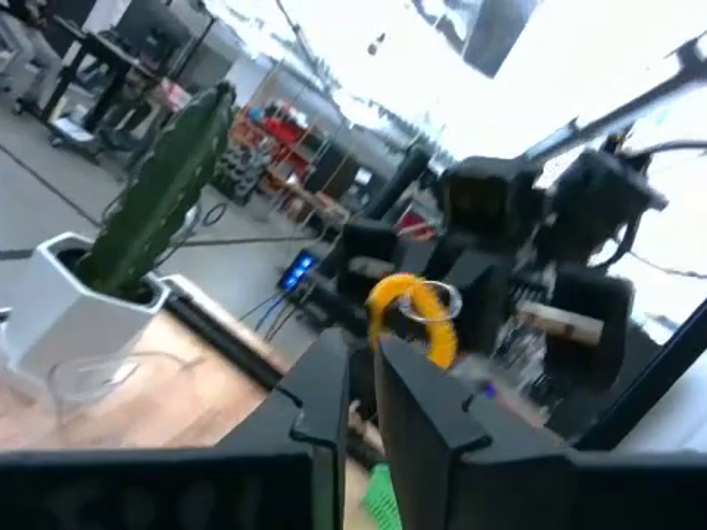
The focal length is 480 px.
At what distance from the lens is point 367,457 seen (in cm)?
67.3

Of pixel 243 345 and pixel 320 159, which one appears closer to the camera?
pixel 243 345

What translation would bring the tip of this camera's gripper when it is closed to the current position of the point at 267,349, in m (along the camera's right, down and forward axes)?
(-0.142, 0.115, 0.646)

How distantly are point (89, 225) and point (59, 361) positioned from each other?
233.8 centimetres

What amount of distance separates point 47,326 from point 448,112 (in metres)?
4.108

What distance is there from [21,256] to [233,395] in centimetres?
185.9

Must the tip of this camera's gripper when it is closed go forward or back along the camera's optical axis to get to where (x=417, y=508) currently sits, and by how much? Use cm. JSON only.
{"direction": "back", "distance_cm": 3.2}

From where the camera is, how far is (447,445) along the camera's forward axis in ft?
0.211

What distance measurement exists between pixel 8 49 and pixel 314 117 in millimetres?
2342

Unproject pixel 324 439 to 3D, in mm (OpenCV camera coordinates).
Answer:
(-4, 22, 61)

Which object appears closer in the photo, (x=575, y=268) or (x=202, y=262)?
(x=575, y=268)

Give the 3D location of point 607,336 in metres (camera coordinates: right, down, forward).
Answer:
(0.126, 0.036, 0.244)

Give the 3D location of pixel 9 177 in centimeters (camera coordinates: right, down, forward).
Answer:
(-179.1, -45.7, 235.6)

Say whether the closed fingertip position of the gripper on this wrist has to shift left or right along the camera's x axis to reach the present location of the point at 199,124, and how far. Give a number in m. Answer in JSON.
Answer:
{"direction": "left", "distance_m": 0.146}

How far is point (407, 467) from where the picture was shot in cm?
8.2

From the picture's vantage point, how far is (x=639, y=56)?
10.460ft

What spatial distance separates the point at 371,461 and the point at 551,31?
3.652 metres

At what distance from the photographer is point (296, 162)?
4.281m

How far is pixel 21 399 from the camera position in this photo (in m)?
0.388

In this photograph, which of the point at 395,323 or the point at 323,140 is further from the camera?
the point at 323,140

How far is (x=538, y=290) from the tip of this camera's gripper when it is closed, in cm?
17.4

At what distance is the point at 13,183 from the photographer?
2333 millimetres

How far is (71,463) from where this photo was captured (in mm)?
34

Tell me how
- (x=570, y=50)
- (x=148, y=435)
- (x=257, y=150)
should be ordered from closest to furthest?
1. (x=148, y=435)
2. (x=570, y=50)
3. (x=257, y=150)

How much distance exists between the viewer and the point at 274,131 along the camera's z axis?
166.59 inches

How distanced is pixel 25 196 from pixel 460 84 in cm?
333.9

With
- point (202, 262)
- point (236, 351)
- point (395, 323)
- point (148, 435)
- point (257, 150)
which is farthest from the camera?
point (257, 150)
